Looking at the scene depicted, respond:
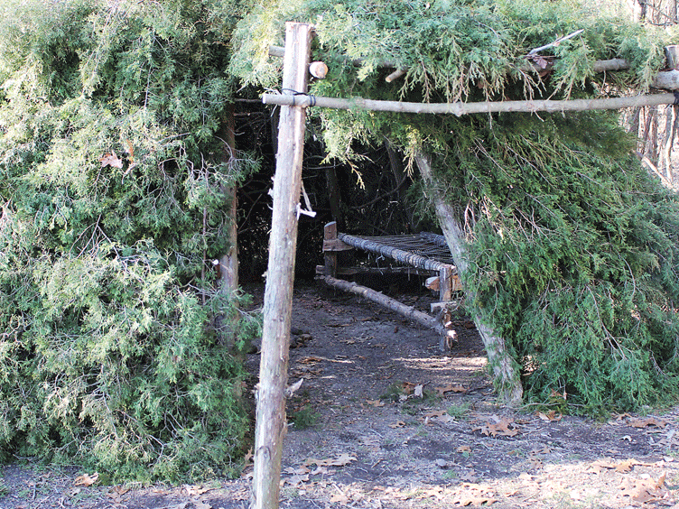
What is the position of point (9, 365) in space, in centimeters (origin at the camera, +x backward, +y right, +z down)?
(-451, -242, 81)

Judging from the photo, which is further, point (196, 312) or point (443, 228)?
point (443, 228)

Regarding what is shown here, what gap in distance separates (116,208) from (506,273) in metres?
3.21

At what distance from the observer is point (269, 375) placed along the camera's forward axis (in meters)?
3.23

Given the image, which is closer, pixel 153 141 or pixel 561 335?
pixel 153 141

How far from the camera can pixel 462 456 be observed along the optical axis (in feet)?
15.6

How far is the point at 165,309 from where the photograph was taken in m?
4.40

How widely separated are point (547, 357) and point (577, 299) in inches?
22.6

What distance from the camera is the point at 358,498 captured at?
4.17 metres

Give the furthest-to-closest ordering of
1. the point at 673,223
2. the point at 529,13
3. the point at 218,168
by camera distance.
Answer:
the point at 673,223 → the point at 218,168 → the point at 529,13

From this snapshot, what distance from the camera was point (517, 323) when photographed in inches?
221

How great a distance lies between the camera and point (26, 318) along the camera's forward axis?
4.62m

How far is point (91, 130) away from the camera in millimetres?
4586

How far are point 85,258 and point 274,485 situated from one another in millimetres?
2332

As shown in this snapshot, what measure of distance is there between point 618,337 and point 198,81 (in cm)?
418

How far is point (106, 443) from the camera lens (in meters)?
4.37

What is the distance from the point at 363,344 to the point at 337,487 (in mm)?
3605

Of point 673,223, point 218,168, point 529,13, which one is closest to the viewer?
point 529,13

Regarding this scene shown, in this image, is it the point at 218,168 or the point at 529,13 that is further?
the point at 218,168

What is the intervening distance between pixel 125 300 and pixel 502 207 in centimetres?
319

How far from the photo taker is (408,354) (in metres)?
7.37

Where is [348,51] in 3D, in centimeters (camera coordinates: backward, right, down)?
(-358, 5, -117)

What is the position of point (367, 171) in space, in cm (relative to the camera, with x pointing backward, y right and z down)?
(-1004, 44, -133)
